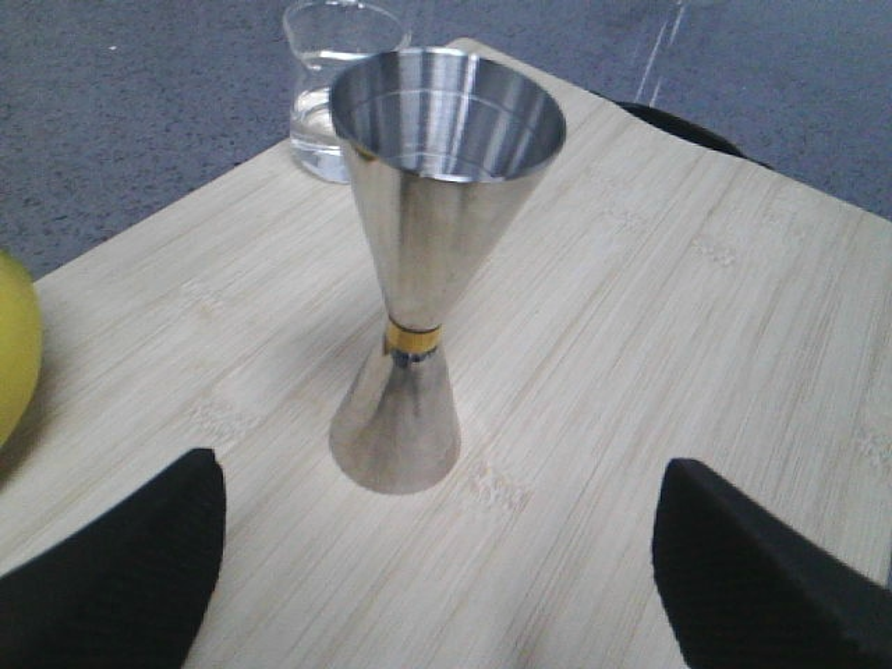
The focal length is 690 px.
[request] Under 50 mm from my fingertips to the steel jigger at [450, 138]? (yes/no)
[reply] No
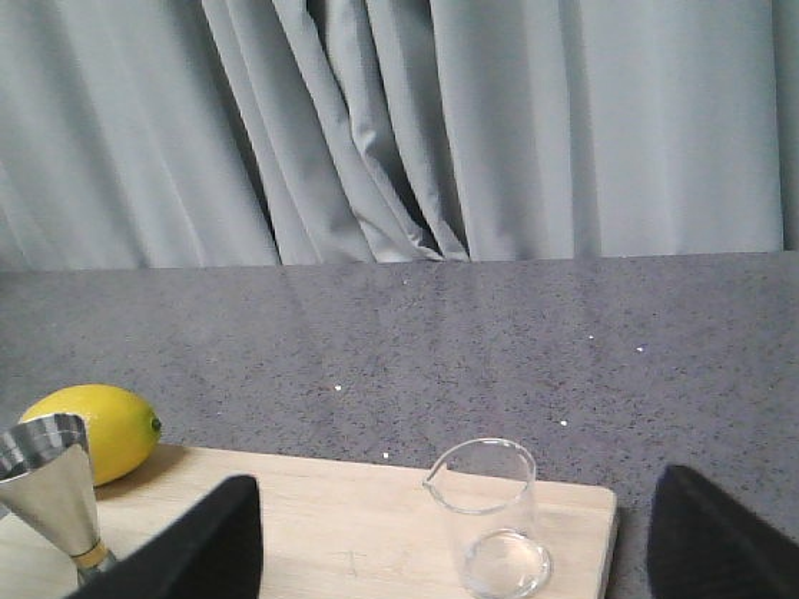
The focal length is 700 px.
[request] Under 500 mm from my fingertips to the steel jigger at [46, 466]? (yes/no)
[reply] Yes
